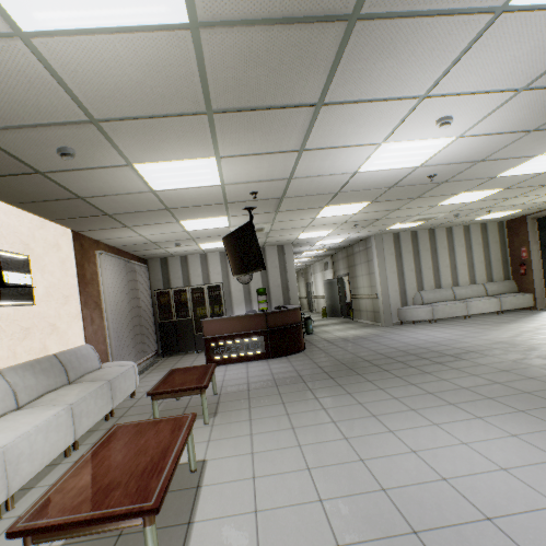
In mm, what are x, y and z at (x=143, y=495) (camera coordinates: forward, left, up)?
(1964, 758, -1307)

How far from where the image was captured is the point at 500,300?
11.9m

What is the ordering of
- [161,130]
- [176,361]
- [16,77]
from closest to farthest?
[16,77]
[161,130]
[176,361]

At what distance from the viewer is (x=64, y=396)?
14.4 ft

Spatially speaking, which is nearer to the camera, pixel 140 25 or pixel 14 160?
pixel 140 25

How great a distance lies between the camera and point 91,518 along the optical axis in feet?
5.88

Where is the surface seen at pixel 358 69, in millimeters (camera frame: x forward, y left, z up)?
(2875, -670, 1586)

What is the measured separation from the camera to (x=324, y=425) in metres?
4.04

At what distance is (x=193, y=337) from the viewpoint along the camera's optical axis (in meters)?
11.3

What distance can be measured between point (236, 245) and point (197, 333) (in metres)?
6.00

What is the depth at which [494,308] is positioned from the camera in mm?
11895

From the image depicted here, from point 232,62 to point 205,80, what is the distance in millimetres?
294

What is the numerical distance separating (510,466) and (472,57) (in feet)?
10.8

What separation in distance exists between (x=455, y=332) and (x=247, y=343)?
5690 mm

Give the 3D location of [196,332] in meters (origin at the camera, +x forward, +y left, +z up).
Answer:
(11.75, 2.60, -2.04)

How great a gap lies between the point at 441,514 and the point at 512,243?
13.3 metres

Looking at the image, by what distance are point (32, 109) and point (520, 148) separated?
5990 millimetres

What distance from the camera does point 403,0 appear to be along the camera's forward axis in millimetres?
2248

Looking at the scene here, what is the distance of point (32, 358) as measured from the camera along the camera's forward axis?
495 cm

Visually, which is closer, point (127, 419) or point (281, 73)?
point (281, 73)

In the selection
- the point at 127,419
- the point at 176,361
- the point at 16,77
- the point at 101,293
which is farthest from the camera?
the point at 176,361

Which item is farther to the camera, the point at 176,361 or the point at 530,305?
the point at 530,305

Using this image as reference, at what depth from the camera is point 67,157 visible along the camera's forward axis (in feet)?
11.7
